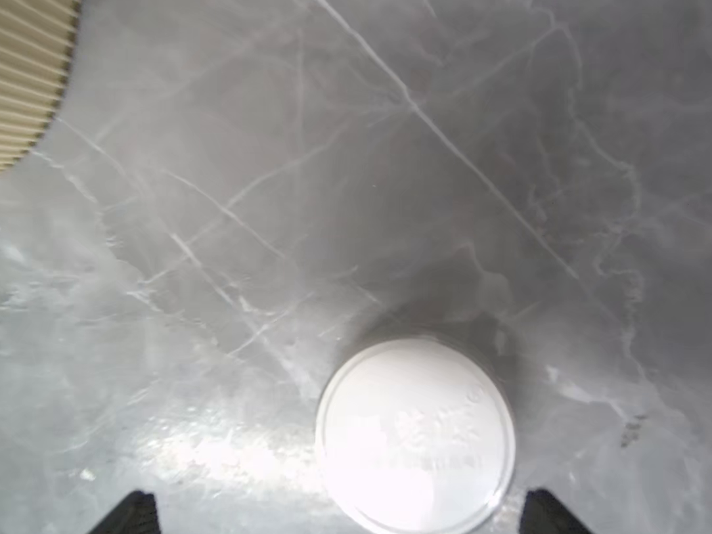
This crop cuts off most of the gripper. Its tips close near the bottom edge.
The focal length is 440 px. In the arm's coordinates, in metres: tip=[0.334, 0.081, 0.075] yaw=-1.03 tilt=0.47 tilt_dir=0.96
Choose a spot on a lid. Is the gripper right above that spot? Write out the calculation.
Lid: at (416, 440)
Going straight down, the gripper lands at: (359, 427)
Offset right in the picture ≈ 0.018 m
Offset up in the picture ≈ -0.003 m
Picture right, in the arm's axes = (cos(yaw), sin(yaw)) = (cos(-1.03), sin(-1.03)) = (0.515, -0.857)
Picture up, in the arm's axes = (-sin(yaw), cos(yaw)) = (0.857, 0.515)
Move = offset right × picture right + offset up × picture up = 0.018 × (0.515, -0.857) + (-0.003) × (0.857, 0.515) = (0.007, -0.017) m
New position = tip + move = (0.334, 0.081) + (0.007, -0.017) = (0.341, 0.064) m
Distance to move = √(0.007² + (-0.017)²) = 0.018 m
Lined up (within 0.02 m)? 0.018 < 0.02, so yes
